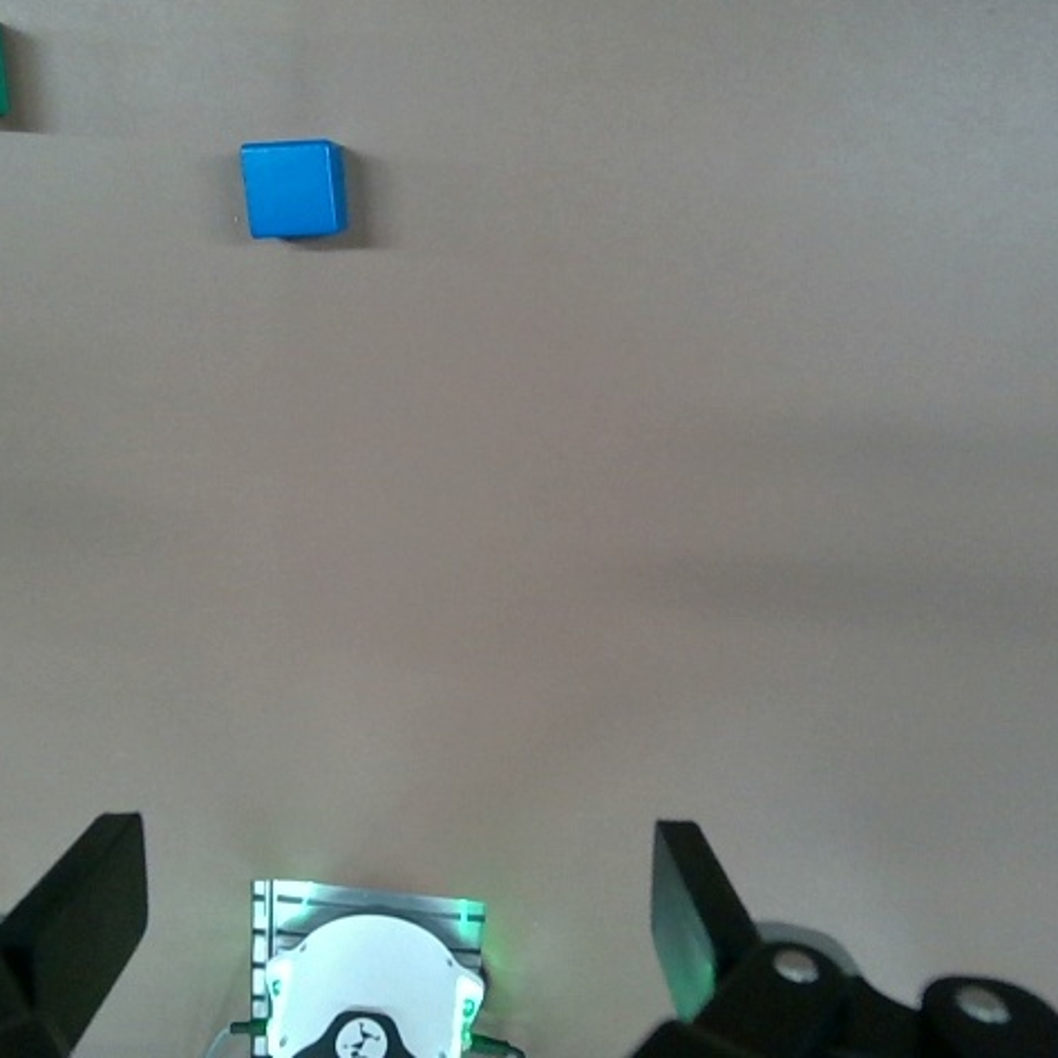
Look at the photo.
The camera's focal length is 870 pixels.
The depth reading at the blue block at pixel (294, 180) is 47.5cm.
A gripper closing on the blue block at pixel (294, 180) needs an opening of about 5.3cm.
